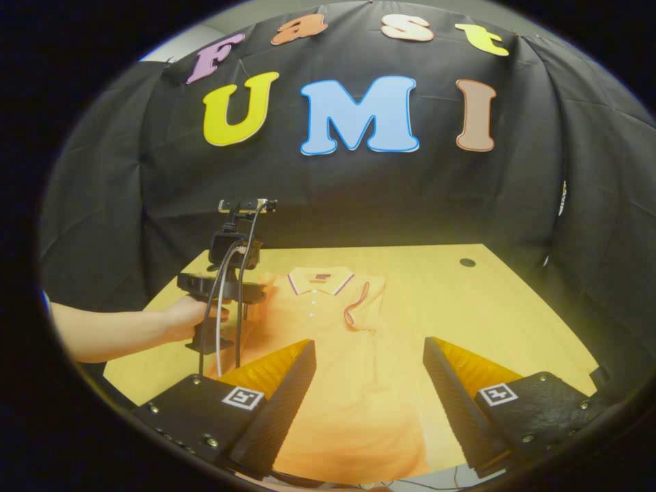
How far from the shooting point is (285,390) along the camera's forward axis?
0.085m

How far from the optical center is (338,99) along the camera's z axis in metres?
0.521

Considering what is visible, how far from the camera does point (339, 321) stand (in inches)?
17.05

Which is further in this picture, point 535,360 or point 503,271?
point 503,271

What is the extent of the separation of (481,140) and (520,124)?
204 mm

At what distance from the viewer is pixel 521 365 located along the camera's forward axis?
225mm

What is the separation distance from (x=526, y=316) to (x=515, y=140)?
65.4 cm

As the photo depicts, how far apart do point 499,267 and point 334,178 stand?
2.040ft

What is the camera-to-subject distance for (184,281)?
0.274m

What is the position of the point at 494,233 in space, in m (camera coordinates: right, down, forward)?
(0.619, -0.058, 0.651)

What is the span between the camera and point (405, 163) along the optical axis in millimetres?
600

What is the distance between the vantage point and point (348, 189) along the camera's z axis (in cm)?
66.2

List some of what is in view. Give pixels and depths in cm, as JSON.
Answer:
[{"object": "shirt", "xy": [346, 390], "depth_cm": 27.5}, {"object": "table", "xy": [497, 321], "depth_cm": 35.2}]

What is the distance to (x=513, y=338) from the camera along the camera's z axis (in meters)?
0.293

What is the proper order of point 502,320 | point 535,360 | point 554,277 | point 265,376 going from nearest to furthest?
point 265,376 < point 535,360 < point 502,320 < point 554,277

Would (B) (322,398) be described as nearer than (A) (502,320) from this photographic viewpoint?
Yes

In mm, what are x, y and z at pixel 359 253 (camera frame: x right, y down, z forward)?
(103, 29, 716)

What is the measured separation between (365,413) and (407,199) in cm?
65.6
